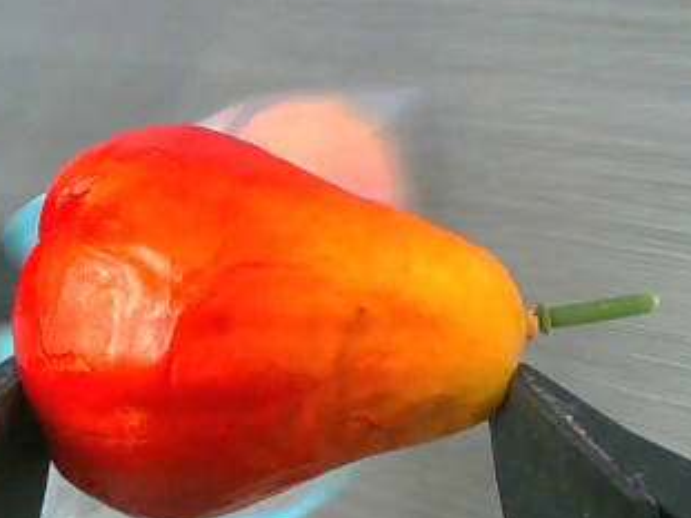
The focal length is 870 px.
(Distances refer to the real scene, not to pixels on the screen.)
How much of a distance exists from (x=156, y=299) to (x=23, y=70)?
434mm

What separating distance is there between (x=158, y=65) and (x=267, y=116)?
81 millimetres

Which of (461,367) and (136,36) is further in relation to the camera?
(136,36)

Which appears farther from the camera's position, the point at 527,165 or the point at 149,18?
the point at 149,18

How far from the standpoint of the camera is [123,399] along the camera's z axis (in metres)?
0.108

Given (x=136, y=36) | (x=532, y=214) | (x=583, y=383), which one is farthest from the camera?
(x=136, y=36)

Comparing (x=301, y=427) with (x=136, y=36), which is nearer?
(x=301, y=427)

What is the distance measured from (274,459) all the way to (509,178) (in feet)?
0.897

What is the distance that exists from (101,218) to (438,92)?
30.4cm

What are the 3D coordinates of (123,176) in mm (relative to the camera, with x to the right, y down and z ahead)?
(-30, -11, 117)

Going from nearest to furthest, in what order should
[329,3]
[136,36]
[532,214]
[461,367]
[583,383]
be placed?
[461,367], [583,383], [532,214], [329,3], [136,36]

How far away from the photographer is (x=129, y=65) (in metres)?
0.467

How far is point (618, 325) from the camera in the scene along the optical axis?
1.092 feet

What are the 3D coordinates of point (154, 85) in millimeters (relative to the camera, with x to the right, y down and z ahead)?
(-101, -91, 455)

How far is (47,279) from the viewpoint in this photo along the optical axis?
0.376 ft

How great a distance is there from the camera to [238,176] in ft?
0.398

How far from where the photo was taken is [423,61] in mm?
409

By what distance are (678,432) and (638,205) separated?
0.090m

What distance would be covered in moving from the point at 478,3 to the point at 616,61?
2.85 inches

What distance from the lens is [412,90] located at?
1.328 feet

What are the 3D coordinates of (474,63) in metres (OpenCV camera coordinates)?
(0.058, -0.088, 0.400)

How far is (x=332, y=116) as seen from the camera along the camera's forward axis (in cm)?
41.1

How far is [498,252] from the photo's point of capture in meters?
0.360
